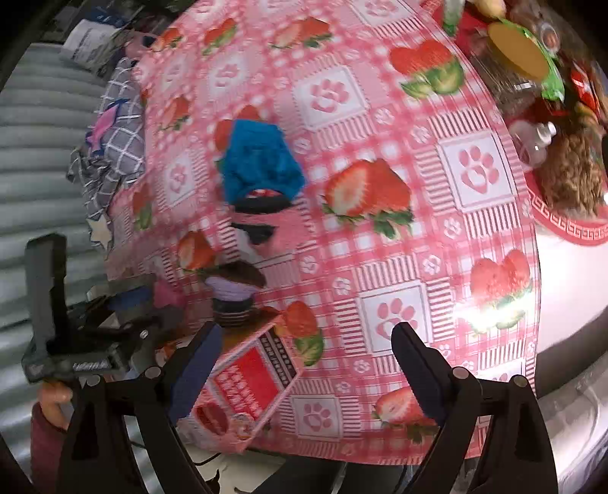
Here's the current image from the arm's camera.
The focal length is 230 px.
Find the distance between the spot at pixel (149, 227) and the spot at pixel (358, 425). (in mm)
about 446 millimeters

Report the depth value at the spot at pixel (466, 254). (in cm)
about 18.7 centimeters

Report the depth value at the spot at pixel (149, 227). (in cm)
about 34.2 centimeters

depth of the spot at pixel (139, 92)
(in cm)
about 31.1 centimeters

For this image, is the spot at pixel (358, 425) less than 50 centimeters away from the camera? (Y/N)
Y

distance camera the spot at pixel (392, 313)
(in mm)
about 221 millimeters

